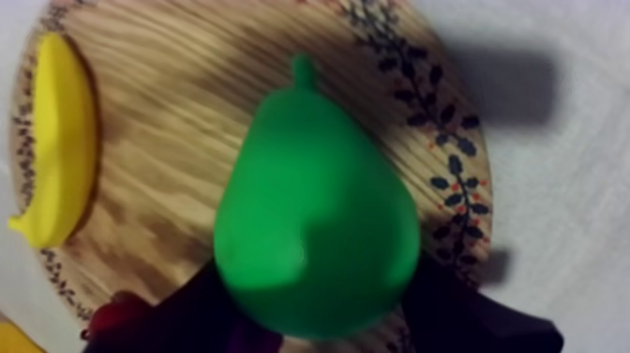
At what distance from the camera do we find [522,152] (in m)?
0.150

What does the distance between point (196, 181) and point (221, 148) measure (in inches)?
1.00

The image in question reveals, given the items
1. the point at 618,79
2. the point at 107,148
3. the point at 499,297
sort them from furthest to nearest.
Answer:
1. the point at 107,148
2. the point at 499,297
3. the point at 618,79

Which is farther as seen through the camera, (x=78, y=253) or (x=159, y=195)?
(x=78, y=253)

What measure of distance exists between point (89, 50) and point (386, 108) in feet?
0.563

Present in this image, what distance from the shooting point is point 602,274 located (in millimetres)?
155

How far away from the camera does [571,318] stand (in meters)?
0.166

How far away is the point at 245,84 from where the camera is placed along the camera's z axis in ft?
0.543

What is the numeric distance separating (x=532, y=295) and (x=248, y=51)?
19.6 cm

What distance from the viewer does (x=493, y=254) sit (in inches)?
6.57

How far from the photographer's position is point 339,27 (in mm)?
144

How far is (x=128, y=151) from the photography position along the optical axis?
0.633ft

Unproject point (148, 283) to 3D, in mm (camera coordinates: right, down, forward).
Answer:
(-113, 71, 221)

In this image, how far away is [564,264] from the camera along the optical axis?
0.159 metres

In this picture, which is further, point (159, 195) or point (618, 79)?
point (159, 195)

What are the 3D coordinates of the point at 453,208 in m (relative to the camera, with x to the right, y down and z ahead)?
(0.063, 0.013, 0.156)

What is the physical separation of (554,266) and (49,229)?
0.978 ft

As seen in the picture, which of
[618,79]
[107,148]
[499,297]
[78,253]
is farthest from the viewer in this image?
[78,253]

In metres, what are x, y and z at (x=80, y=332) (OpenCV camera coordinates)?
(-0.221, 0.145, 0.267)

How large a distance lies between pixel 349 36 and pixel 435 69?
0.039m

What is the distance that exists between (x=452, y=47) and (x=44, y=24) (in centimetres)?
24.2

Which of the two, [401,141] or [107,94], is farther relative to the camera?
[107,94]

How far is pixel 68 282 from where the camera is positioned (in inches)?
9.20
